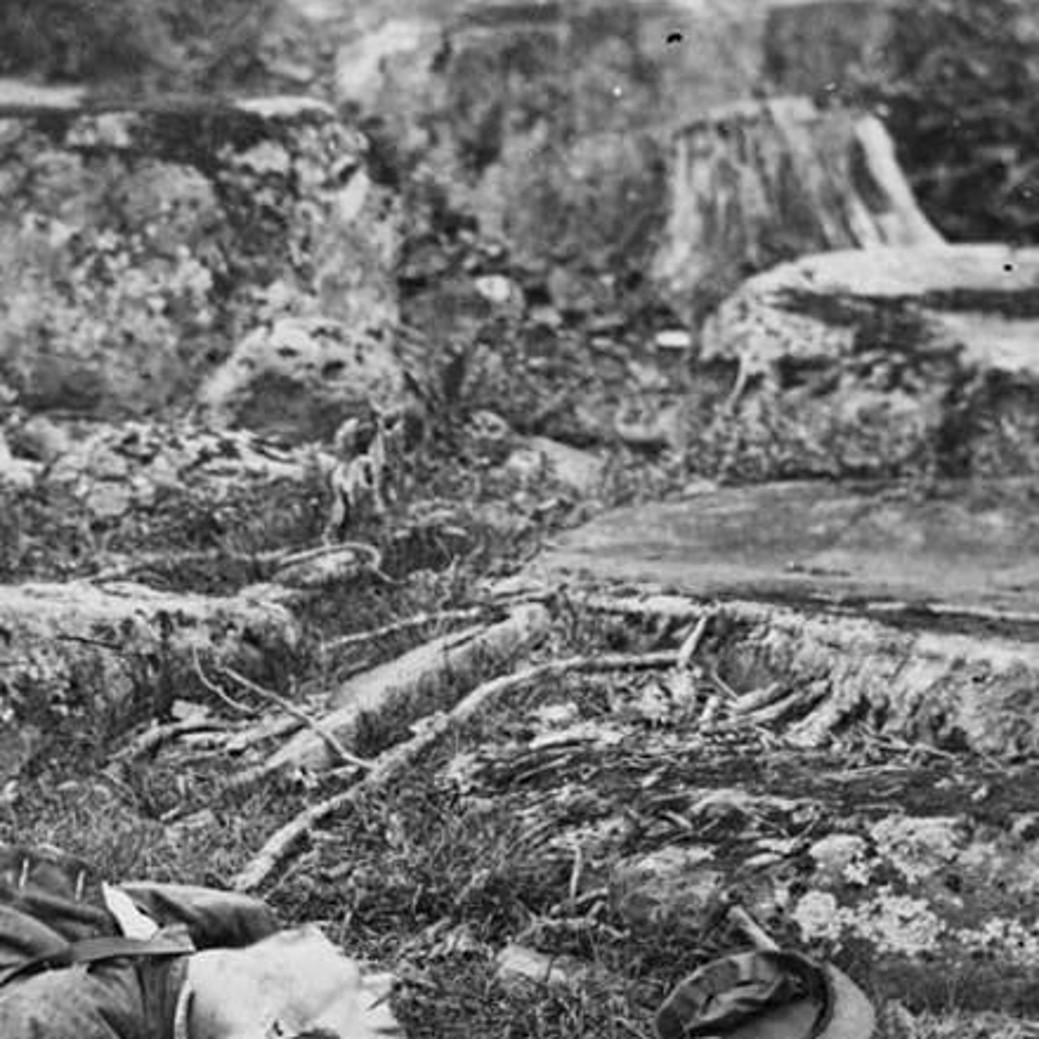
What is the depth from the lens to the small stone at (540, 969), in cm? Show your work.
Opposite edges: (494, 960), (587, 978)
True size parallel to the image plane ~ 17.6 cm
Apparent size = sqrt((587 - 494)**2 + (978 - 960)**2) = 95 px
Focal length ~ 2600 px
Distance from the camera = focal length * true size / apparent size = 2600 * 17.6 / 95 = 481.7 cm
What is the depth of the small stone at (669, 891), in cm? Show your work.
Opposite edges: (609, 891), (727, 891)
True size parallel to the image plane ~ 22.3 cm
Apparent size = 727 - 609 = 118 px
Distance from the camera = focal length * true size / apparent size = 2600 * 22.3 / 118 = 491.4 cm
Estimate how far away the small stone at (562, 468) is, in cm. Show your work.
Opposite edges: (508, 454), (605, 484)
True size parallel to the image plane ~ 20.9 cm
Apparent size = sqrt((605 - 508)**2 + (484 - 454)**2) = 102 px
Distance from the camera = focal length * true size / apparent size = 2600 * 20.9 / 102 = 532.7 cm
